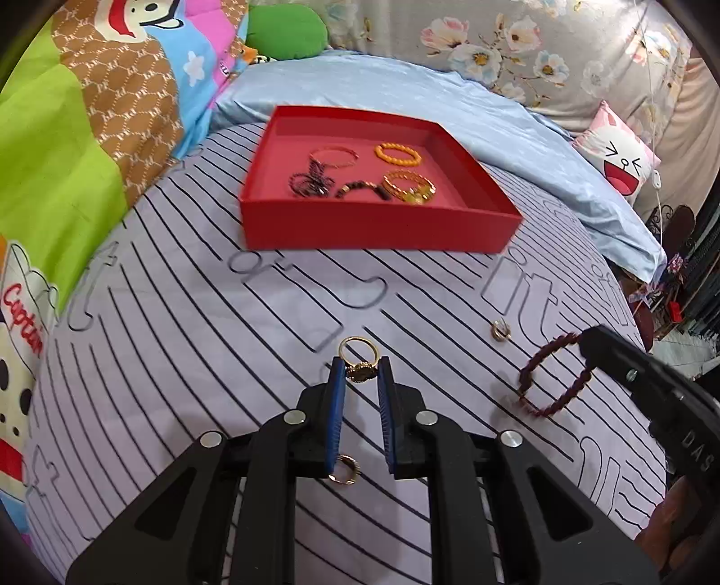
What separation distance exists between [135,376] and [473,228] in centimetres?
28.2

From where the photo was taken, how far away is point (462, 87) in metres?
0.777

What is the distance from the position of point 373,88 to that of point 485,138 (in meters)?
0.262

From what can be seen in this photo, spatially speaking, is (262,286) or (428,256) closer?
(262,286)

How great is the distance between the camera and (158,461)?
10.6cm

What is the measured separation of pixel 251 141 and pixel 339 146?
0.408 feet

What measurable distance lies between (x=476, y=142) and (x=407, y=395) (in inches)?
17.97

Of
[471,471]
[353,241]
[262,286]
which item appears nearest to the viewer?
[471,471]

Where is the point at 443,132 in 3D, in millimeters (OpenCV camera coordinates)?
(120, -230, 338)

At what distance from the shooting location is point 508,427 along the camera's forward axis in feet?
0.510

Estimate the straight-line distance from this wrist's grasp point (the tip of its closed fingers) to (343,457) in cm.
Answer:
5.7

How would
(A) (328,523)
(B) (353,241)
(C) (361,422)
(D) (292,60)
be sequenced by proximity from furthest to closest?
(D) (292,60) > (B) (353,241) > (C) (361,422) > (A) (328,523)

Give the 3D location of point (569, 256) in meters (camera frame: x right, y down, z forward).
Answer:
(0.280, -0.049, 0.292)

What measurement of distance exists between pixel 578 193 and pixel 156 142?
2.394 ft

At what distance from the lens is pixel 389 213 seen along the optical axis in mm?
195

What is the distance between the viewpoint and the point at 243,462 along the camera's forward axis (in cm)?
6.3

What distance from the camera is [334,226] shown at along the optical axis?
7.84 inches

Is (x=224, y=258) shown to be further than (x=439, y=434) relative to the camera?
Yes

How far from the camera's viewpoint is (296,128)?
335 millimetres

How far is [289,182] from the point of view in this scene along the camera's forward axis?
0.880ft

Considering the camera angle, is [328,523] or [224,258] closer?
[328,523]

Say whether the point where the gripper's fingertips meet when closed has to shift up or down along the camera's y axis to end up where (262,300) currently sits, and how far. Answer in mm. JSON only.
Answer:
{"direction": "up", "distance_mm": 29}

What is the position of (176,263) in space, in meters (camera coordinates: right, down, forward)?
(-0.147, -0.024, 0.186)

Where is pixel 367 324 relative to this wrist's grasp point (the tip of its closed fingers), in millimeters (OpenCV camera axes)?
(5, -13, 56)

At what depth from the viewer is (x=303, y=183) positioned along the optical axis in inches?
10.37

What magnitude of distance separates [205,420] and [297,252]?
142mm

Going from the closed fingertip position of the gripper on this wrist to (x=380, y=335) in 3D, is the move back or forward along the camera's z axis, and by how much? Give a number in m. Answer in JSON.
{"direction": "forward", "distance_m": 0.053}
